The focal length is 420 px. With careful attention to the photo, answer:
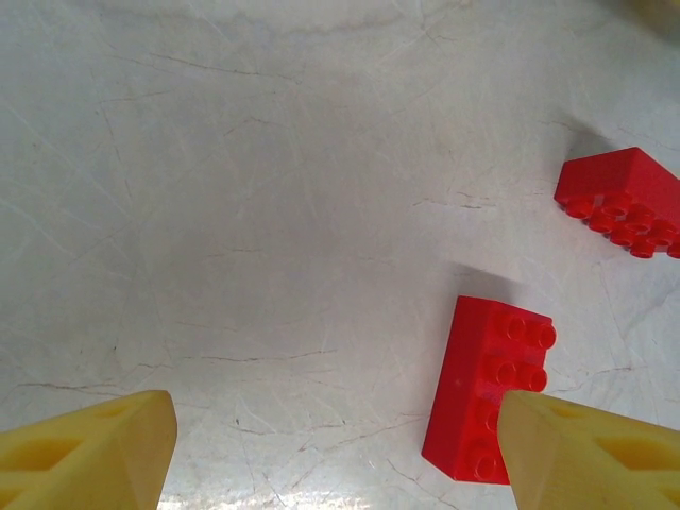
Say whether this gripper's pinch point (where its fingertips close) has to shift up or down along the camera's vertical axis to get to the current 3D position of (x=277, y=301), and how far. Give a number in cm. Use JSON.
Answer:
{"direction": "up", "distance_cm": 2.1}

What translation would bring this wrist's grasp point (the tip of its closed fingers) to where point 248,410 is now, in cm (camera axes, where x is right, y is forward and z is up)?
(-2.8, 3.9, -1.4)

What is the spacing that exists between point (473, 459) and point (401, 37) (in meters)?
0.15

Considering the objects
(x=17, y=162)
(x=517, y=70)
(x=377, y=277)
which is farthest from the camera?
(x=517, y=70)

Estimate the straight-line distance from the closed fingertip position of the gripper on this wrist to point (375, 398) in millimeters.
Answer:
61

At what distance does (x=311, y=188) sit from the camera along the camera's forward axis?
0.459 ft

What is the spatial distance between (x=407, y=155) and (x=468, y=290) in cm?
5.8

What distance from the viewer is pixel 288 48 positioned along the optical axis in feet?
0.45

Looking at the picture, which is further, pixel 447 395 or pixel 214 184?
pixel 447 395

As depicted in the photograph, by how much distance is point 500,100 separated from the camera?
0.17 m

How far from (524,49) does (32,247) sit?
196 mm

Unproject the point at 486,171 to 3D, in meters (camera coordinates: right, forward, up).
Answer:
(0.062, 0.170, 0.035)

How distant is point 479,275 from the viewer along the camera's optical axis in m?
0.17

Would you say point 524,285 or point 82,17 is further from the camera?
point 524,285

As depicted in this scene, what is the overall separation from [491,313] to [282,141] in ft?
0.31

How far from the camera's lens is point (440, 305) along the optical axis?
16.1 cm

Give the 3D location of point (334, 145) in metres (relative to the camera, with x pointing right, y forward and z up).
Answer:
(0.000, 0.143, 0.038)

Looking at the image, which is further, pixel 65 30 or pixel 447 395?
pixel 447 395

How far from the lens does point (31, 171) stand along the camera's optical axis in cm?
10.9

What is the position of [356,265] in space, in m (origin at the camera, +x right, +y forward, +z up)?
(0.008, 0.147, -0.003)

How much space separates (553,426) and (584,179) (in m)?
0.14

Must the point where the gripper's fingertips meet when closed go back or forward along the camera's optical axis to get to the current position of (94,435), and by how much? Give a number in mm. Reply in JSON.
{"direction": "back", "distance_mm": 24}

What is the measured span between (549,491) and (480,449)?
75 mm

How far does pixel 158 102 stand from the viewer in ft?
0.40

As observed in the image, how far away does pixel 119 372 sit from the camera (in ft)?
0.39

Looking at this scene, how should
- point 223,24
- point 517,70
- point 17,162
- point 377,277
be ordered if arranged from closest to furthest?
point 17,162 → point 223,24 → point 377,277 → point 517,70

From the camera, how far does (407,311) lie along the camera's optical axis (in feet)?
0.51
